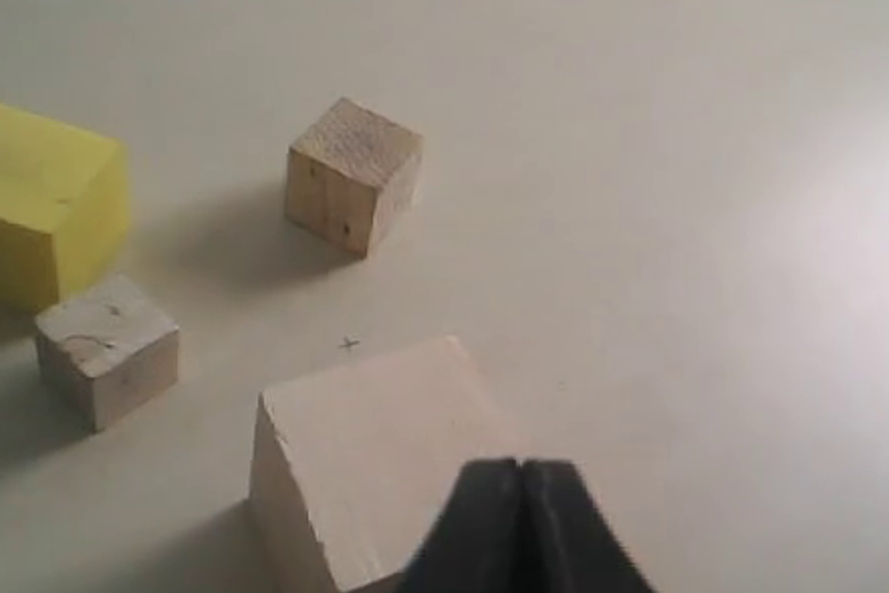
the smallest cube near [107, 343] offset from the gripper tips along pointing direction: 0.254 m
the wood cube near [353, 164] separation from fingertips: 0.370 m
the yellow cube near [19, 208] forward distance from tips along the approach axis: 0.278 m
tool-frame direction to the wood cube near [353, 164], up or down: down
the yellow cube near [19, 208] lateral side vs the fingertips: left
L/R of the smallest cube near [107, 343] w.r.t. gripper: left
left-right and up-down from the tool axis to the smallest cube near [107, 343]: left by 0.162 m; down by 0.092 m
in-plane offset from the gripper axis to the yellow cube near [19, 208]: left by 0.199 m; down by 0.044 m
